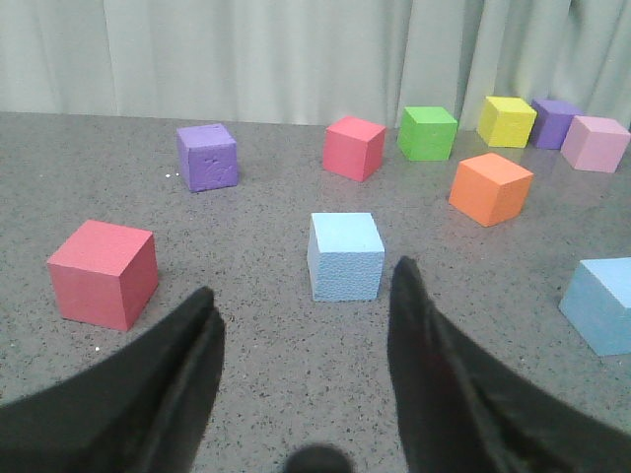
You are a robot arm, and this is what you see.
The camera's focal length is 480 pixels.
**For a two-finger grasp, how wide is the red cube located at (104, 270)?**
The red cube located at (104, 270): about 9.1 centimeters.

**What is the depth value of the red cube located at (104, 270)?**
37.0 centimeters, roughly.

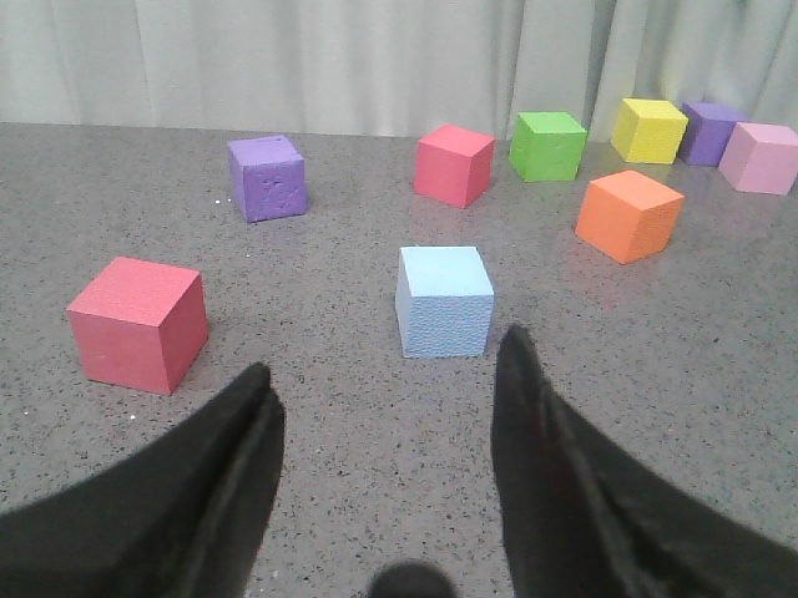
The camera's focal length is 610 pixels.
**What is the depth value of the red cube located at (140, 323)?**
36.7 centimeters, roughly.

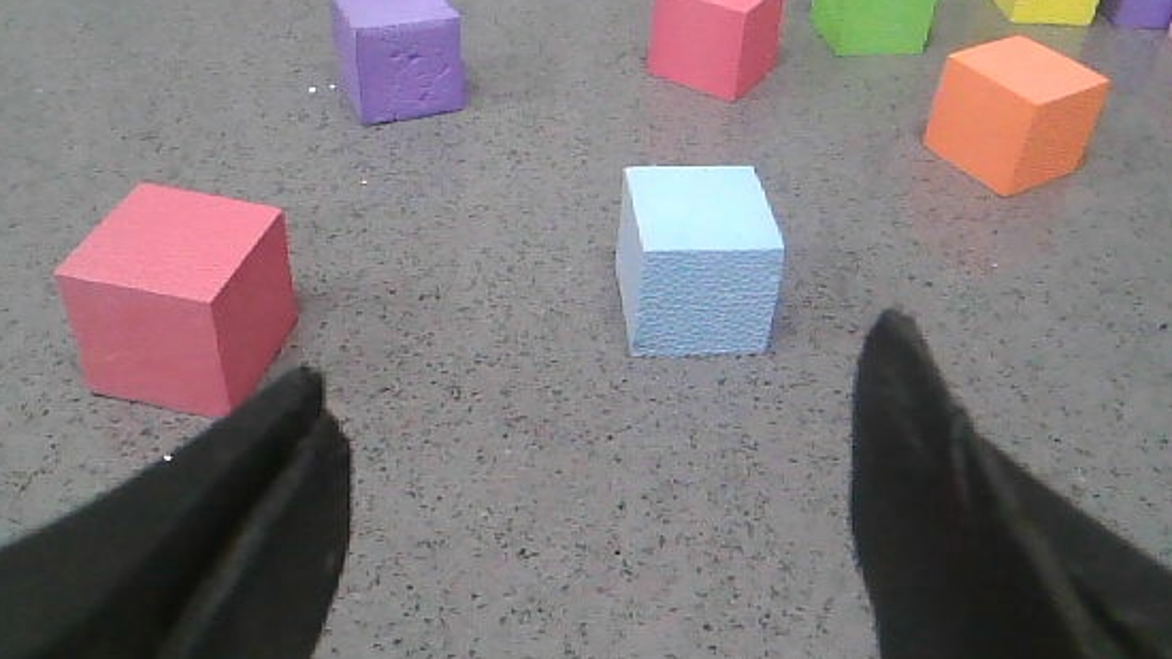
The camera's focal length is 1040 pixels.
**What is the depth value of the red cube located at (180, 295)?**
36.8 centimeters, roughly.

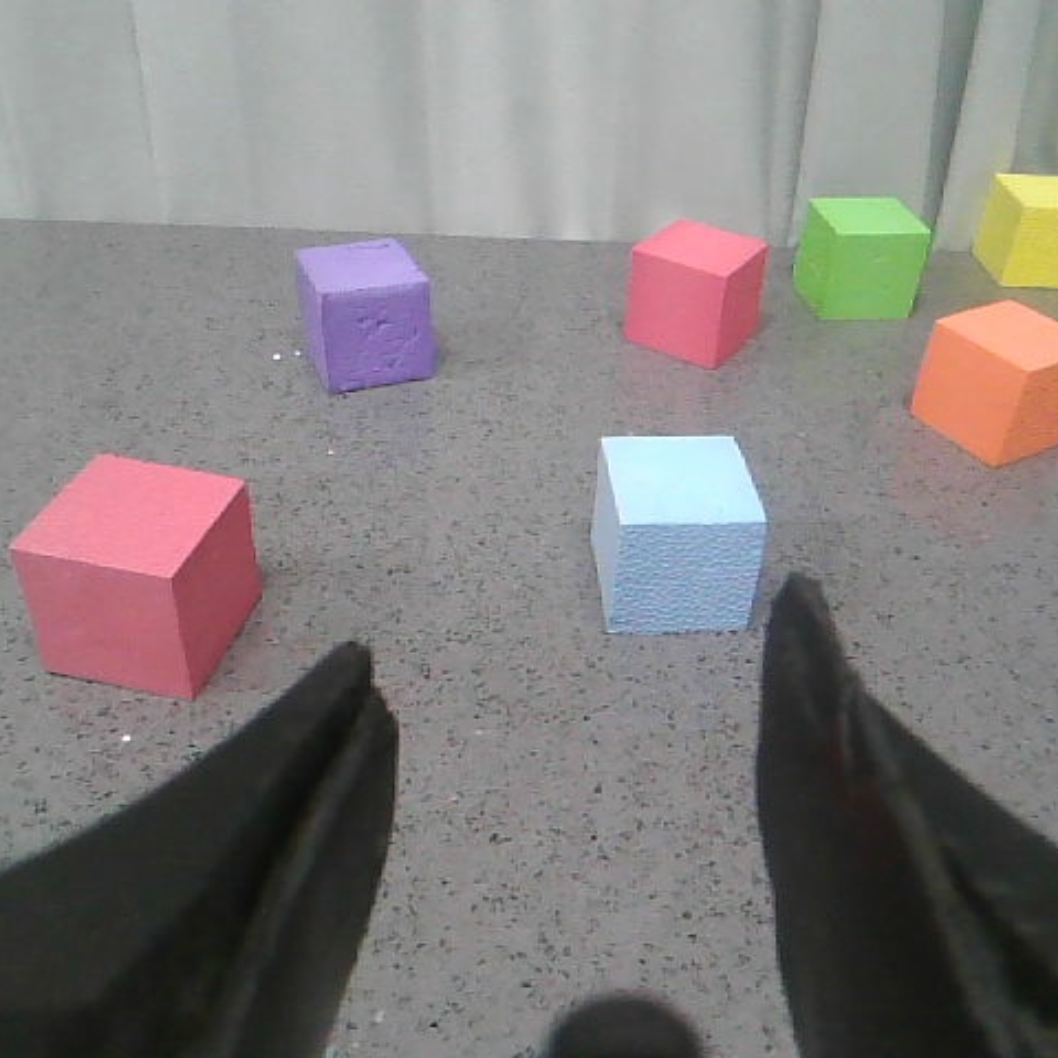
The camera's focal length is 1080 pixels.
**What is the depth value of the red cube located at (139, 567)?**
36.8 centimeters, roughly.

